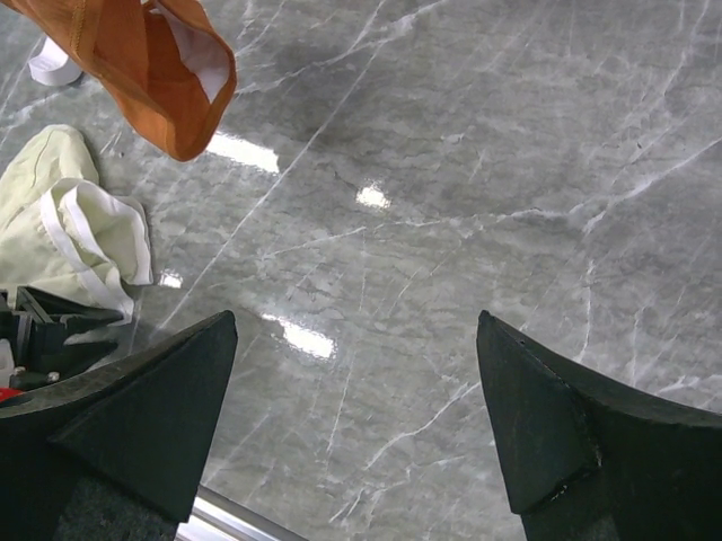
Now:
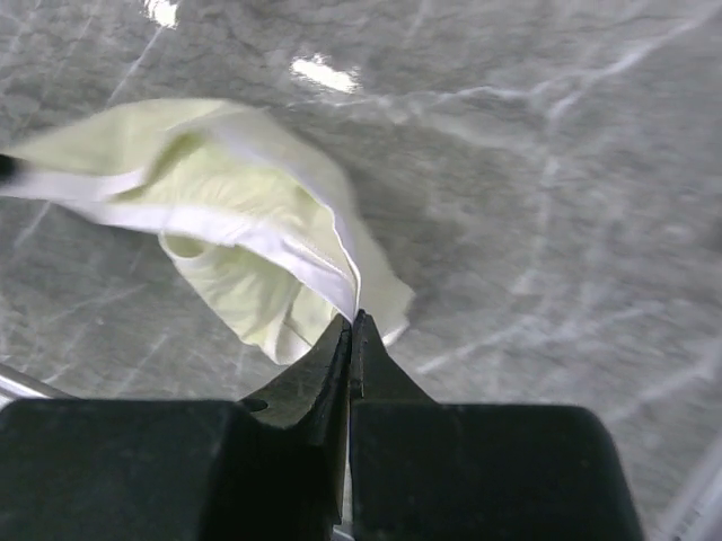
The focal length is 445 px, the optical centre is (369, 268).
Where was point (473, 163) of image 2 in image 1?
[527, 266]
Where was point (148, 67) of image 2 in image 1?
[272, 200]
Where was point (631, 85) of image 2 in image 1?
[645, 205]
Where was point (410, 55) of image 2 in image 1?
[473, 189]
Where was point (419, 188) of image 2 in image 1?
[484, 287]
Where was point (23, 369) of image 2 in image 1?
hidden
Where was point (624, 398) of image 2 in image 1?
hidden
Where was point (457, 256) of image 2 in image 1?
hidden
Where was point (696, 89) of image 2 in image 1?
[696, 207]
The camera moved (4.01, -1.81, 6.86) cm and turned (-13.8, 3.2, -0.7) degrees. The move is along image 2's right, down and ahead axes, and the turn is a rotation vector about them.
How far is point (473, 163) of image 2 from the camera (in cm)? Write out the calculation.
Match in image 1: (527, 266)
Lens distortion: small
Without the rotation = (527, 266) rotated by (13.8, -3.2, 0.7) degrees = (504, 159)
Parallax in x = 504 - 473 = 31 px
Pixels from centre = 504 - 369 = 135 px
Depth = (focal length · move right - pixels from centre · move ahead) / parallax = (445 · 4.01 - 135 · 6.86) / 31 = (1784.45 - 926.1) / 31 = 858.35 / 31 = 27.7 cm
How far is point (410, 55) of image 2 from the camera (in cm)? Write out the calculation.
Match in image 1: (473, 189)
Lens distortion: small
Without the rotation = (473, 189) rotated by (13.8, -3.2, 0.7) degrees = (456, 74)
Parallax in x = 456 - 410 = 46 px
Pixels from centre = 456 - 369 = 87 px
Depth = (focal length · move right - pixels from centre · move ahead) / parallax = (445 · 4.01 - 87 · 6.86) / 46 = (1784.45 - 596.82) / 46 = 1187.63 / 46 = 25.8 cm
